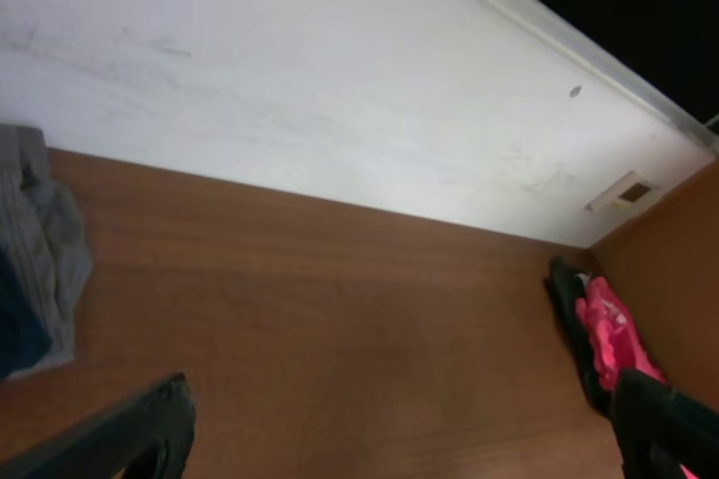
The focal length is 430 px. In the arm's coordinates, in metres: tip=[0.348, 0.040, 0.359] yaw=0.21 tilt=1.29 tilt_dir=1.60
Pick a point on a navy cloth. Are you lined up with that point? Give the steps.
Navy cloth: pixel (13, 341)
Spot straight below the gripper: below the image
Error right in the image: about -0.145 m
Error up in the image: about 0.128 m
Image right, in the arm's axes = (cos(yaw), sin(yaw)) = (cos(0.21), sin(0.21)) = (0.978, 0.208)
Image up, in the arm's axes = (-sin(yaw), cos(yaw)) = (-0.208, 0.978)
Move = error right * image right + error up * image up = -0.145 * (0.978, 0.208) + 0.128 * (-0.208, 0.978) = (-0.168, 0.095) m
Target = tip + move = (0.348, 0.040) + (-0.168, 0.095) = (0.180, 0.135) m
Length of the move = sqrt((-0.168)^2 + 0.095^2) = 0.193 m
Lined up (within 0.02 m)? 0.193 >= 0.02, so no
